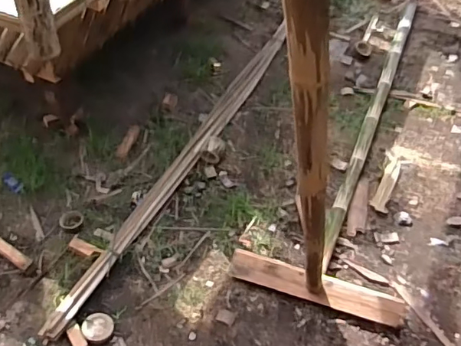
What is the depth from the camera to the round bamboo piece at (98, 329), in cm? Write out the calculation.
Edges: (81, 329), (114, 329)
Physical span across the view ≈ 11.5 cm
Apparent span = 114 - 81 = 33 px
Focal length ≈ 500 px
Depth = focal length * physical span / apparent span = 500 * 11.5 / 33 = 174.2 cm
